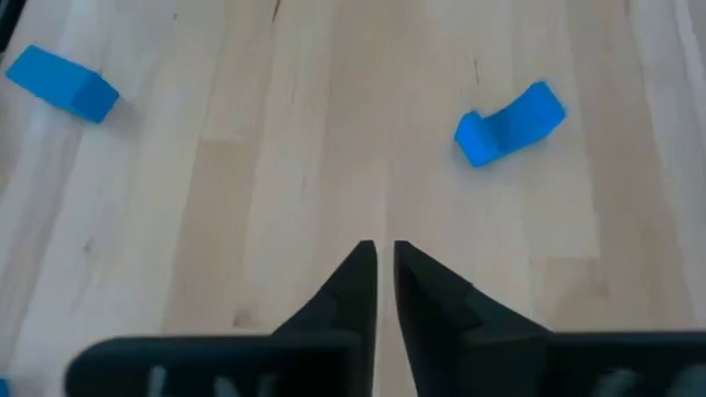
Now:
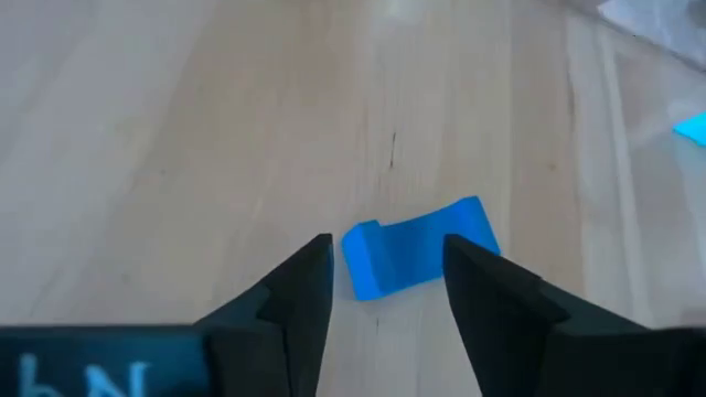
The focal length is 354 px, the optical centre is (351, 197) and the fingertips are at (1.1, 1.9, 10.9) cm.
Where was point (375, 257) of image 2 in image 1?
[482, 136]
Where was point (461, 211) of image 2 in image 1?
[534, 94]
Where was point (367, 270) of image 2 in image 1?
[477, 145]
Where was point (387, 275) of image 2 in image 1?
[493, 146]
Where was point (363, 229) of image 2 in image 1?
[469, 120]
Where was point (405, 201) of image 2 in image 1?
[492, 97]
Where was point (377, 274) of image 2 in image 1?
[485, 146]
